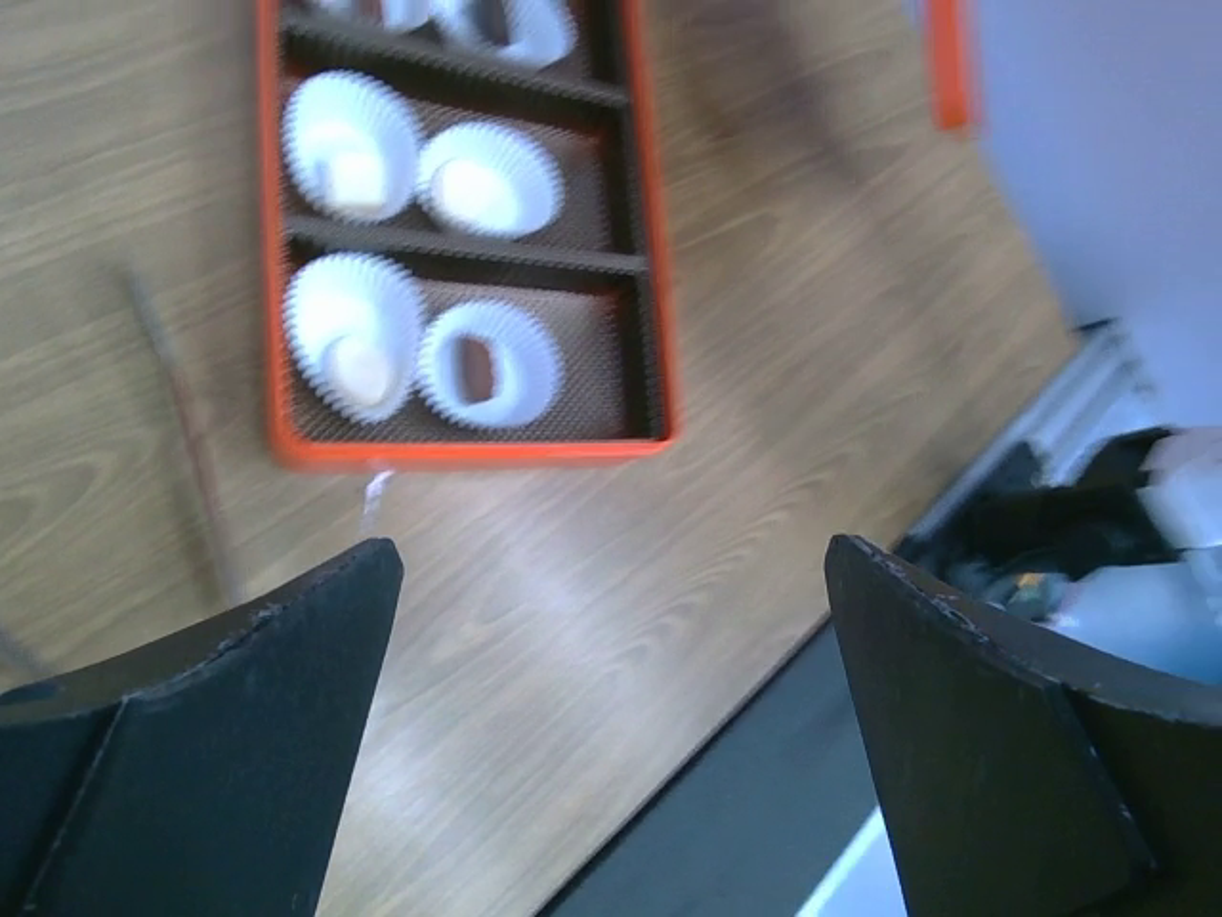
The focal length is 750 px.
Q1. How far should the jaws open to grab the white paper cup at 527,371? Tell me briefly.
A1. Roughly 0.076 metres.

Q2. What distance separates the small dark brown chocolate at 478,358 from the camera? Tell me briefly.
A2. Close to 0.391 metres.

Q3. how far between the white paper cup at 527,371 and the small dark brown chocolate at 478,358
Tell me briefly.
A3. Around 0.027 metres, point to point.

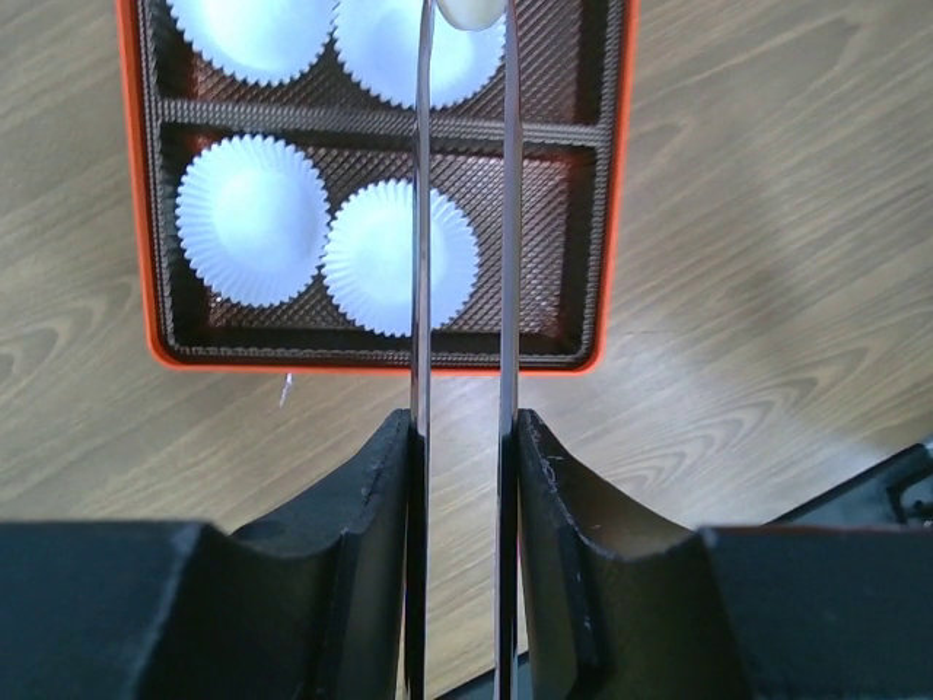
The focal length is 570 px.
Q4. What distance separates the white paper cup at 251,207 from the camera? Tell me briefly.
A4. Close to 0.250 metres.

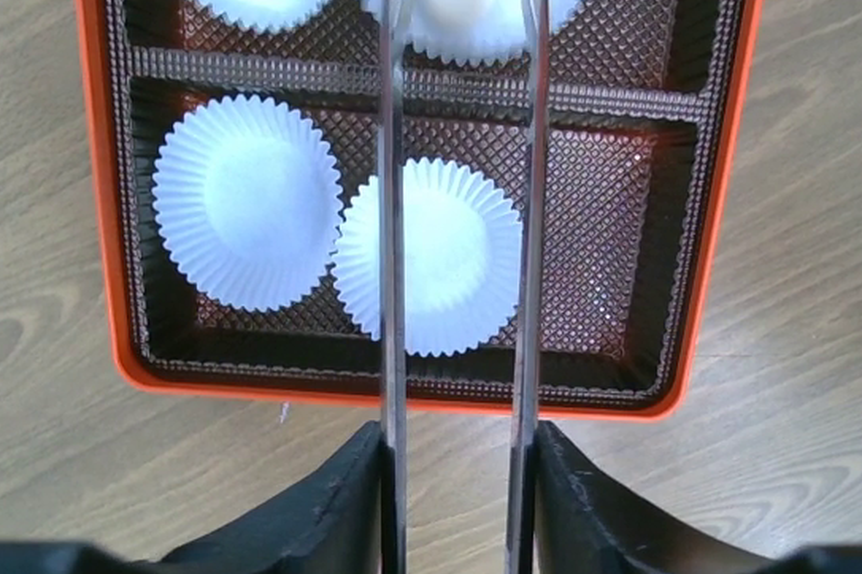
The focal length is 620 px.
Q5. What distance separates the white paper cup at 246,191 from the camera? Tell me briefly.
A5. Close to 0.217 metres.

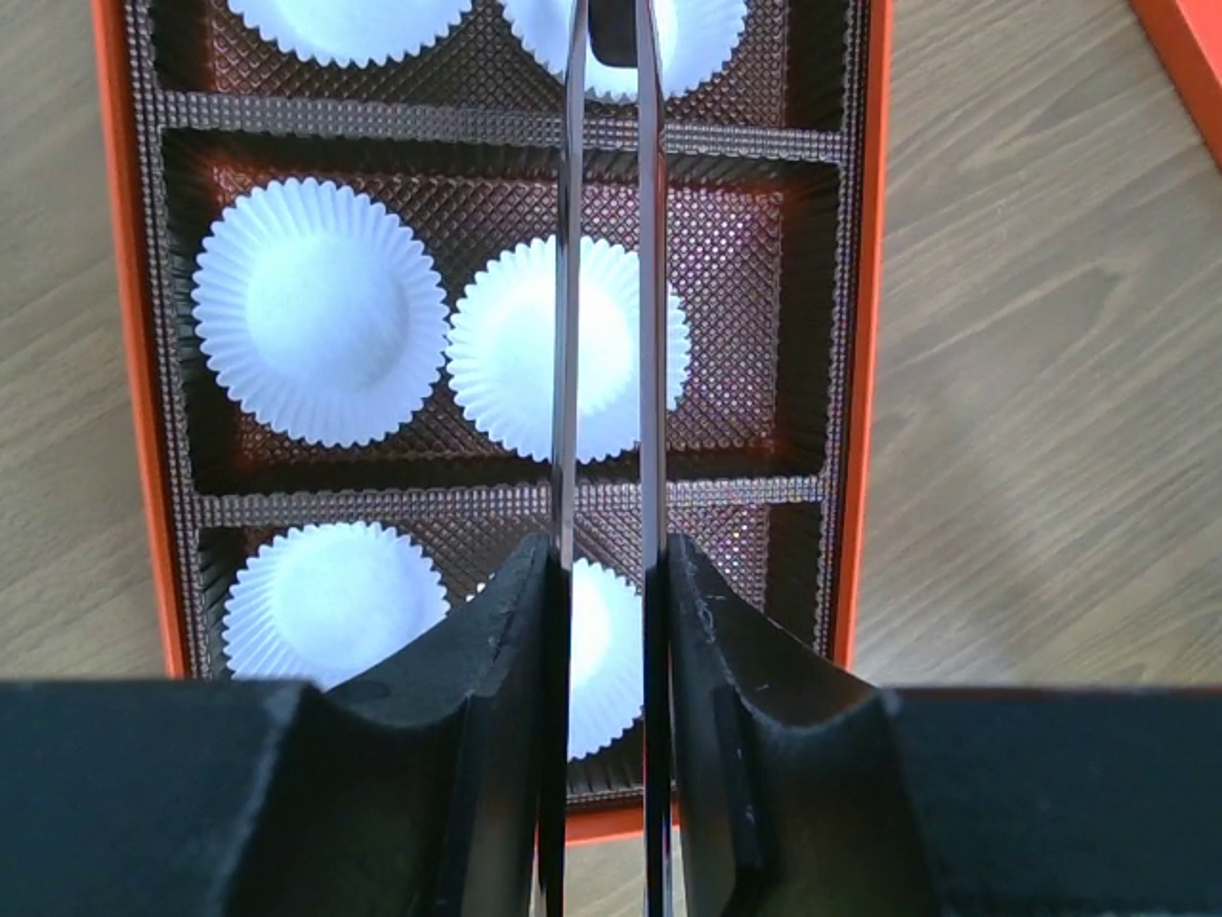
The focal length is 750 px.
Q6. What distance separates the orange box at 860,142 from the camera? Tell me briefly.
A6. Close to 0.216 metres.

